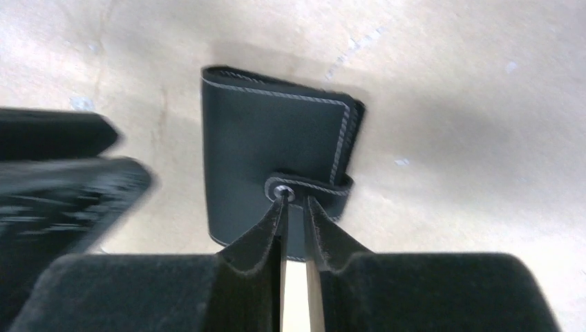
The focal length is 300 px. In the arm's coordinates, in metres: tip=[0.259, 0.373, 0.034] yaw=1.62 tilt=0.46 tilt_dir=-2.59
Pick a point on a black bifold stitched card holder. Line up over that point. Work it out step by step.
Black bifold stitched card holder: pixel (281, 126)
Spot straight below the gripper: (297, 198)
Offset right in the image ≈ -0.007 m
Offset up in the image ≈ 0.037 m
Image right, in the arm's axes = (cos(yaw), sin(yaw)) = (cos(1.62), sin(1.62)) = (-0.049, 0.999)
Image up, in the arm's axes = (-sin(yaw), cos(yaw)) = (-0.999, -0.049)
Move = offset right * image right + offset up * image up = -0.007 * (-0.049, 0.999) + 0.037 * (-0.999, -0.049) = (-0.037, -0.009) m
New position = tip + move = (0.259, 0.373) + (-0.037, -0.009) = (0.222, 0.364) m
Distance to move = sqrt((-0.037)^2 + (-0.009)^2) = 0.038 m
Lined up already (within 0.02 m)? 0.038 >= 0.02, so no
